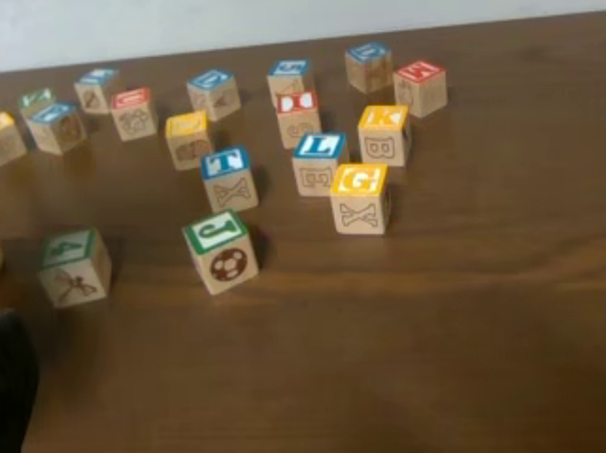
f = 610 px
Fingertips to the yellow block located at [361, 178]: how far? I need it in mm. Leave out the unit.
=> 261
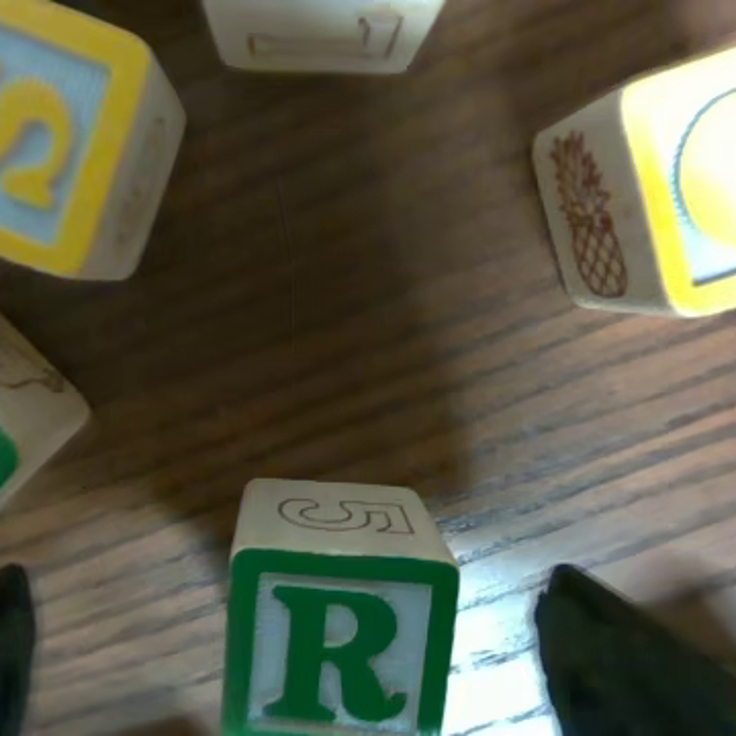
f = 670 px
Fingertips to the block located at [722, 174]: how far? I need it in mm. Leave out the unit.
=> 80
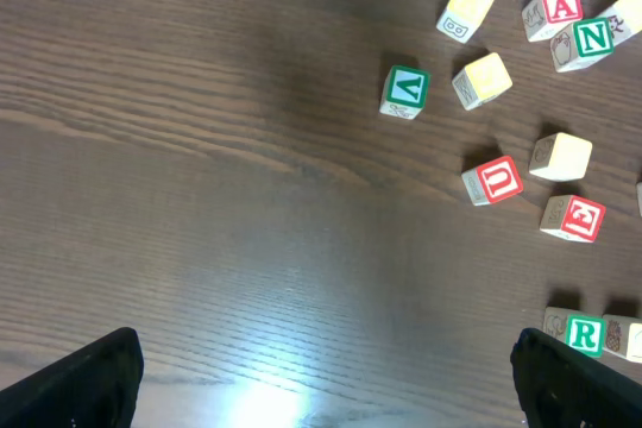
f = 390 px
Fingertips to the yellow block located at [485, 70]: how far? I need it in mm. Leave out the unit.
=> 281
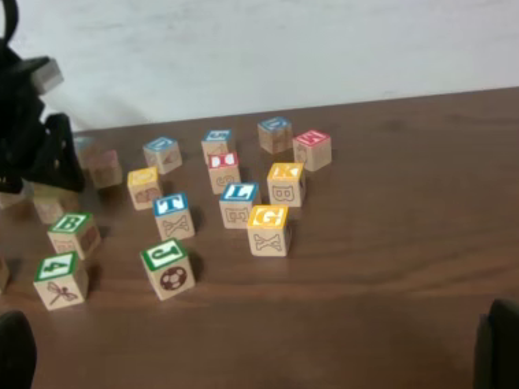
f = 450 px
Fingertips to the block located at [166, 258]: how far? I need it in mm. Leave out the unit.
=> 245
